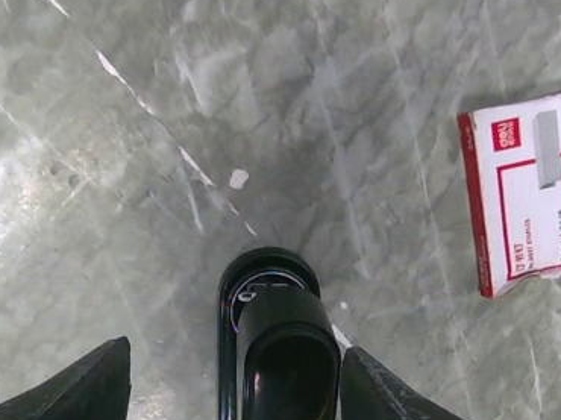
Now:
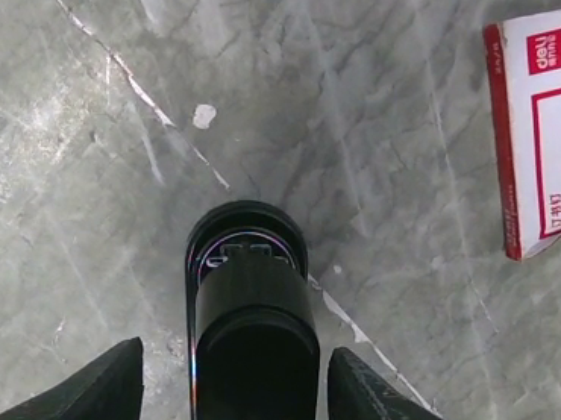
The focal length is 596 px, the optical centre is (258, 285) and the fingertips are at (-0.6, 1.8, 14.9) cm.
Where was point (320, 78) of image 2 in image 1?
[331, 150]
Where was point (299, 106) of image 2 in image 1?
[314, 172]
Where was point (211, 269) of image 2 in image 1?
[244, 301]
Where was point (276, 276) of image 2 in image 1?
[306, 299]
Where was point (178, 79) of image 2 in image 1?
[219, 149]
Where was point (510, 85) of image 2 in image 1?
[479, 159]
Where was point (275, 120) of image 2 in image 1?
[295, 183]
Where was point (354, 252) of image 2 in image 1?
[357, 291]
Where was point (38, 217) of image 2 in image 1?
[98, 258]
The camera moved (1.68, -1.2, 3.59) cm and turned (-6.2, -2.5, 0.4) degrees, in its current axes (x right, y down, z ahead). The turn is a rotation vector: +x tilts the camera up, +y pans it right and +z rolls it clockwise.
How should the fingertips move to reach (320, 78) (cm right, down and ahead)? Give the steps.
Same point in image 1: (331, 150)
Lens distortion: small
With the camera's turn undone = (331, 150) rotated by (6.2, 2.5, -0.4) degrees = (359, 78)
Shift in x = 359 - 320 = 39 px
Pixels from centre = 359 - 258 = 101 px
Depth = (focal length × move right - pixels from centre × move ahead) / shift = (596 × 1.68 - 101 × 3.59) / 39 = (1001.28 - 362.59) / 39 = 638.69 / 39 = 16.4 cm
Right of the camera = (x - centre x) × depth / focal length = (320 - 258) × 16.4 / 596 = 1.7 cm
Down from the camera = (y - centre y) × depth / focal length = (78 - 285) × 16.4 / 596 = -5.7 cm
Offset = (right, down, depth) - fingertips = (1.7, -5.7, 16.4) - (-0.6, 1.8, 14.9) = (2.3, -7.5, 1.5) cm
Between the fingers? no
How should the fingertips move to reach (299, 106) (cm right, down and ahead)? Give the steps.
Same point in image 1: (314, 172)
Lens distortion: small
With the camera's turn undone = (314, 172) rotated by (6.2, 2.5, -0.4) degrees = (341, 102)
Shift in x = 341 - 299 = 42 px
Pixels from centre = 341 - 258 = 83 px
Depth = (focal length × move right - pixels from centre × move ahead) / shift = (596 × 1.68 - 83 × 3.59) / 42 = (1001.28 - 297.97) / 42 = 703.31 / 42 = 16.7 cm
Right of the camera = (x - centre x) × depth / focal length = (299 - 258) × 16.7 / 596 = 1.1 cm
Down from the camera = (y - centre y) × depth / focal length = (106 - 285) × 16.7 / 596 = -5.0 cm
Offset = (right, down, depth) - fingertips = (1.1, -5.0, 16.7) - (-0.6, 1.8, 14.9) = (1.7, -6.8, 1.8) cm
Between the fingers? no
